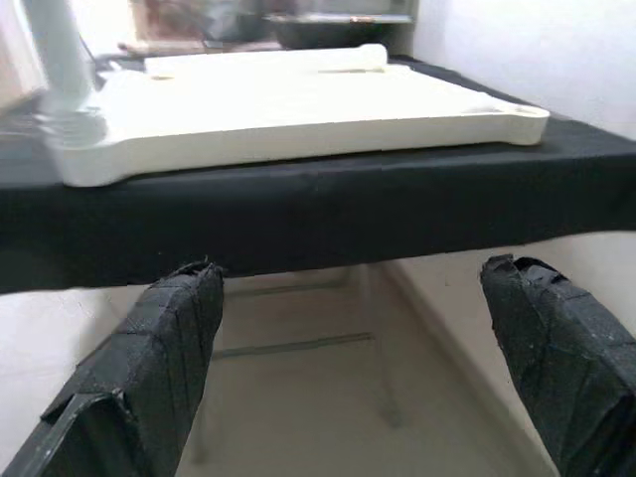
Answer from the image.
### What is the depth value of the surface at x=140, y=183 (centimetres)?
Roughly 39.6 cm from the viewpoint.

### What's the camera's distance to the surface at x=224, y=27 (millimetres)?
About 1229 mm from the camera.

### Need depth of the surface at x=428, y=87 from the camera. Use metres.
Its depth is about 0.627 m.

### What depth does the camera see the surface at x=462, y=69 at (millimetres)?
About 911 mm.

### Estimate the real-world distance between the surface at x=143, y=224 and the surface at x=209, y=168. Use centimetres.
Just about 8.7 cm.

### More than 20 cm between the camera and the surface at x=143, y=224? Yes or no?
yes

